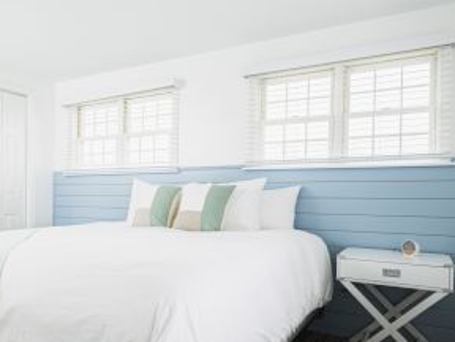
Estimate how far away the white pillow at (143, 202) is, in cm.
353.7
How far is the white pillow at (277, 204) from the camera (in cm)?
304.7
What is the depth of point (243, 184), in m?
3.127
